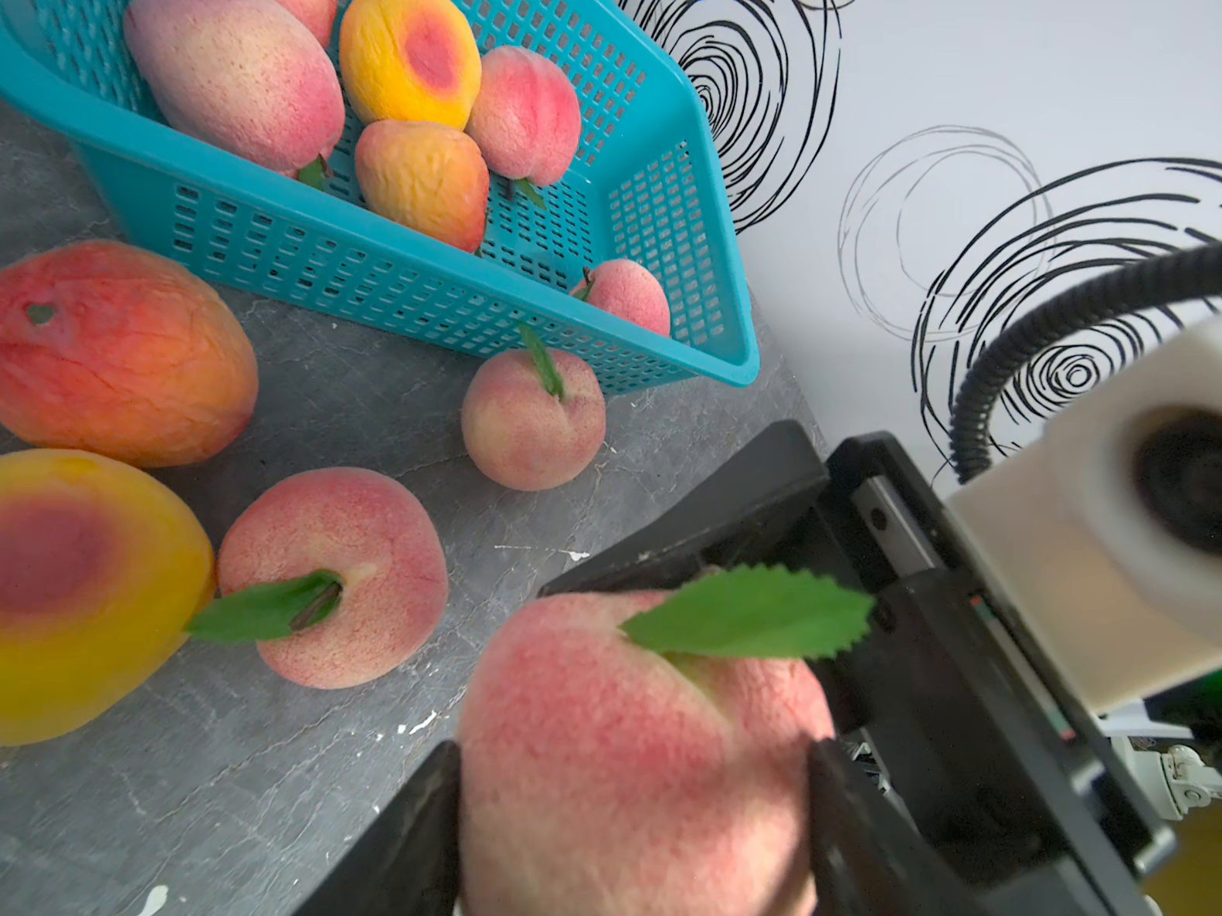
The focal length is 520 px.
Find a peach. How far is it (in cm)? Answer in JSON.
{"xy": [634, 761], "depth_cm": 7.8}
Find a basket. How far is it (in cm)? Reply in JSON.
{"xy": [259, 233], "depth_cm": 20.4}
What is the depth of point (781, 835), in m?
0.082
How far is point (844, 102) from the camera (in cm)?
55.9
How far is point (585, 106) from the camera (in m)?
0.405
